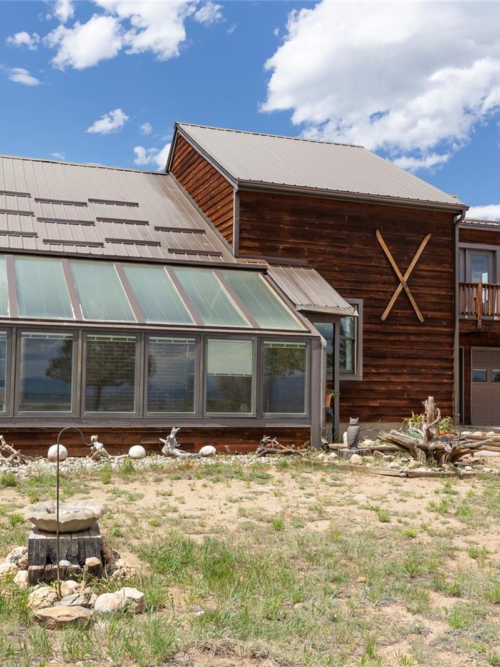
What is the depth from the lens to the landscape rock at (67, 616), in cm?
406.2
